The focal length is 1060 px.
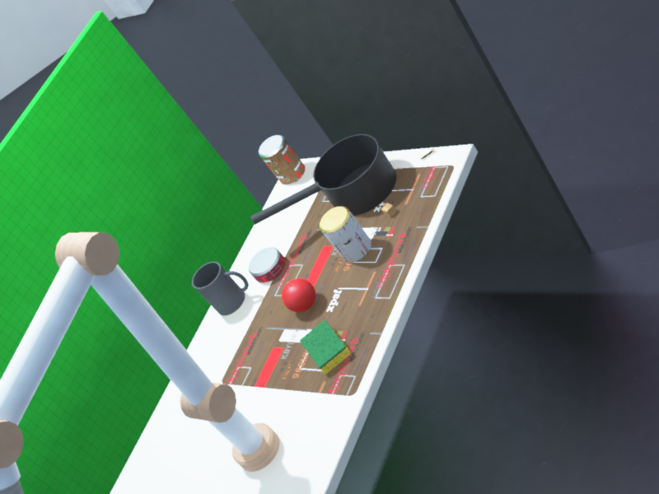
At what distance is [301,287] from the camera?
2262 millimetres

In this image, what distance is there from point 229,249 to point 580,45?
4.533 ft

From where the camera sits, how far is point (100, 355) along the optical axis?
251.8 centimetres

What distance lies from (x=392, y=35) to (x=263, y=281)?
0.641 m

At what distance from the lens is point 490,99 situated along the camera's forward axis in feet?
8.188

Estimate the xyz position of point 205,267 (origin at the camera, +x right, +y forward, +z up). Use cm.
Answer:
(-28.3, 242.6, -4.6)

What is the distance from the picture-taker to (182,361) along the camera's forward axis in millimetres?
1898

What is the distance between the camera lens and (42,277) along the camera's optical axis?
2.392 m

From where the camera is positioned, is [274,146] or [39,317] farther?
[274,146]

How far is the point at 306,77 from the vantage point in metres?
2.698

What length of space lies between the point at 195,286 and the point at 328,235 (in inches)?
13.31

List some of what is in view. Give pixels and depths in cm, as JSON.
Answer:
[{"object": "mug", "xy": [220, 287], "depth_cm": 238.0}]

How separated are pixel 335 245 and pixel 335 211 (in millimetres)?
75

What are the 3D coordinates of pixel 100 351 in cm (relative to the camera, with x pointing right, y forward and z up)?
(-54.4, 251.8, -24.9)

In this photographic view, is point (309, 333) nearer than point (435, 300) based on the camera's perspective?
Yes

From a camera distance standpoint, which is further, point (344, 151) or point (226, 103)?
point (226, 103)

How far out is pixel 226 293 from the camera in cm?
239.5

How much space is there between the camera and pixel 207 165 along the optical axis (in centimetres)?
281.3
